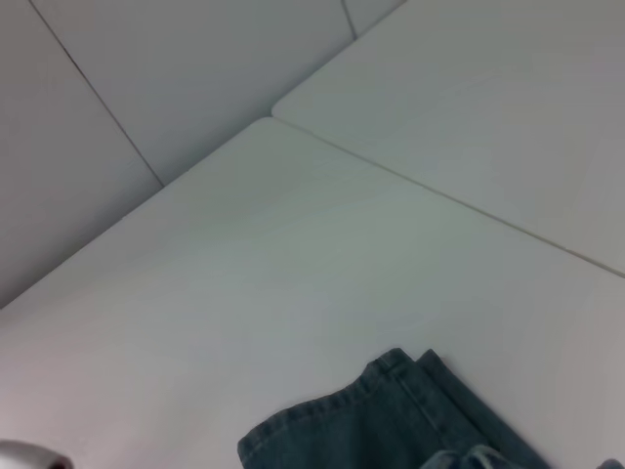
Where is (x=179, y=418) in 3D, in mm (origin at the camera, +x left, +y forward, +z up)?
(133, 568, -174)

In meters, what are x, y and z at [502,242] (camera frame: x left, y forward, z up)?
(-0.175, 0.566, -0.007)

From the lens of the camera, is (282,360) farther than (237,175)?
No

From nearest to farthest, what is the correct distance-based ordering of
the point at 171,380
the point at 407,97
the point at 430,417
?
the point at 430,417
the point at 171,380
the point at 407,97

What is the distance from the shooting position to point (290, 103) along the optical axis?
36.22 inches

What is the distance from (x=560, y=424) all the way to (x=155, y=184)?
664mm

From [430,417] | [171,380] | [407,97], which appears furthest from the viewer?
[407,97]

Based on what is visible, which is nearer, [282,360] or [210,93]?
[282,360]

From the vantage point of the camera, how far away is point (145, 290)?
726 mm

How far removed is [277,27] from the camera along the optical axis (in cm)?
89.6

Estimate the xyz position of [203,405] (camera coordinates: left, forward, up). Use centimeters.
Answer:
(11.0, 56.8, -16.2)

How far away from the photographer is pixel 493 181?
0.629 metres

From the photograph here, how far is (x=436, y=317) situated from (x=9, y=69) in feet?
1.887

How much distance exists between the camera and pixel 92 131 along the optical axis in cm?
80.7

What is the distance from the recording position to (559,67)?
0.721 m

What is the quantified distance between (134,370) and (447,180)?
1.307 ft

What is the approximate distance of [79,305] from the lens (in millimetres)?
755

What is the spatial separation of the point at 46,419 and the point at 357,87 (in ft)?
1.941

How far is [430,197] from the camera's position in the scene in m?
0.649

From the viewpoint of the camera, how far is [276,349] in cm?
58.2

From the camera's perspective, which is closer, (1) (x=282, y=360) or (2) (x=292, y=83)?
(1) (x=282, y=360)

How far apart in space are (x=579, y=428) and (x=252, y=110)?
2.232ft

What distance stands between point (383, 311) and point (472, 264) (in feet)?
0.312
